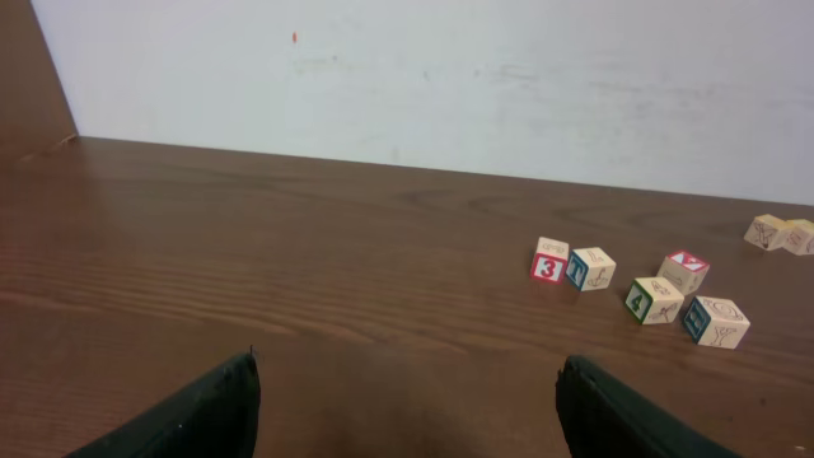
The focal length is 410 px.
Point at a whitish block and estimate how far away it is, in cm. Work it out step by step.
Location: (716, 323)
Edge pixels: (713, 346), (719, 299)
Span in the image = √((719 - 713)² + (346 - 299)²) = 47 px
Physical span ≈ 3.9 cm
Depth = focal length · physical span / span in the image = 410 · 3.9 / 47 = 34.0 cm
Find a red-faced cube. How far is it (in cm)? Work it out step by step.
Location: (550, 262)
Edge pixels: (545, 280), (555, 240)
Span in the image = √((555 - 545)² + (280 - 240)²) = 41 px
Physical span ≈ 4.0 cm
Depth = focal length · physical span / span in the image = 410 · 4.0 / 41 = 40.0 cm
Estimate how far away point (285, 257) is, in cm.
41.0
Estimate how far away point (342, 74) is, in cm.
55.1
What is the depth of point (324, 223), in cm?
46.8
